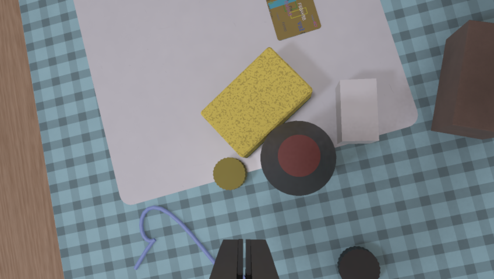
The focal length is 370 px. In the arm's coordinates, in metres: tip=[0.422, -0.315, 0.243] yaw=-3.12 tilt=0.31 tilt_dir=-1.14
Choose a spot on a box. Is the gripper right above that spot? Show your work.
Box: at (467, 83)
Going straight down, the gripper lands at: (275, 200)
Error right in the image ~ 0.191 m
Error up in the image ~ 0.120 m
Image right, in the arm's axes = (cos(yaw), sin(yaw)) = (cos(-3.12), sin(-3.12)) = (-1.000, -0.022)
Image up, in the arm's axes = (-sin(yaw), cos(yaw)) = (0.022, -1.000)
Move = error right * image right + error up * image up = 0.191 * (-1.000, -0.022) + 0.120 * (0.022, -1.000) = (-0.188, -0.124) m
Target = tip + move = (0.422, -0.315) + (-0.188, -0.124) = (0.234, -0.439) m
Distance to move = sqrt((-0.188)**2 + (-0.124)**2) = 0.225 m
Lined up (within 0.02 m)? 0.225 >= 0.02, so no
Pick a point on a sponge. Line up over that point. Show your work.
Sponge: at (257, 102)
Going straight down, the gripper lands at: (275, 200)
Error right in the image ~ -0.018 m
Error up in the image ~ 0.108 m
Image right, in the arm's axes = (cos(yaw), sin(yaw)) = (cos(-3.12), sin(-3.12)) = (-1.000, -0.022)
Image up, in the arm's axes = (-sin(yaw), cos(yaw)) = (0.022, -1.000)
Move = error right * image right + error up * image up = -0.018 * (-1.000, -0.022) + 0.108 * (0.022, -1.000) = (0.020, -0.108) m
Target = tip + move = (0.422, -0.315) + (0.020, -0.108) = (0.442, -0.423) m
Distance to move = sqrt(0.020**2 + (-0.108)**2) = 0.110 m
Lined up already (within 0.02 m)? 0.110 >= 0.02, so no
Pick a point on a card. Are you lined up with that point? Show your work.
Card: at (293, 17)
Going straight down, the gripper lands at: (275, 200)
Error right in the image ~ 0.023 m
Error up in the image ~ 0.219 m
Image right, in the arm's axes = (cos(yaw), sin(yaw)) = (cos(-3.12), sin(-3.12)) = (-1.000, -0.022)
Image up, in the arm's axes = (-sin(yaw), cos(yaw)) = (0.022, -1.000)
Move = error right * image right + error up * image up = 0.023 * (-1.000, -0.022) + 0.219 * (0.022, -1.000) = (-0.018, -0.220) m
Target = tip + move = (0.422, -0.315) + (-0.018, -0.220) = (0.404, -0.535) m
Distance to move = sqrt((-0.018)**2 + (-0.220)**2) = 0.221 m
Lined up (within 0.02 m)? 0.221 >= 0.02, so no
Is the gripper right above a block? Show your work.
Block: at (356, 111)
Going straight down, the gripper lands at: (275, 200)
Error right in the image ~ 0.087 m
Error up in the image ~ 0.096 m
Image right, in the arm's axes = (cos(yaw), sin(yaw)) = (cos(-3.12), sin(-3.12)) = (-1.000, -0.022)
Image up, in the arm's axes = (-sin(yaw), cos(yaw)) = (0.022, -1.000)
Move = error right * image right + error up * image up = 0.087 * (-1.000, -0.022) + 0.096 * (0.022, -1.000) = (-0.085, -0.098) m
Target = tip + move = (0.422, -0.315) + (-0.085, -0.098) = (0.337, -0.413) m
Distance to move = sqrt((-0.085)**2 + (-0.098)**2) = 0.130 m
Lined up (within 0.02 m)? 0.130 >= 0.02, so no
